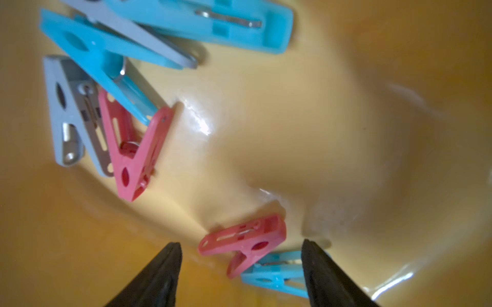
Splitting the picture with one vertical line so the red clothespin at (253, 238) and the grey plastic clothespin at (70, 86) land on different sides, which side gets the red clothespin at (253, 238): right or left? Right.
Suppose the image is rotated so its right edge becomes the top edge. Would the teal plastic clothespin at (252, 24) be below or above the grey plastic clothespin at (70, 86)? Above.
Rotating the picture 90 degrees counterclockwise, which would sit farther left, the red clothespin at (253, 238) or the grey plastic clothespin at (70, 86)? The grey plastic clothespin.
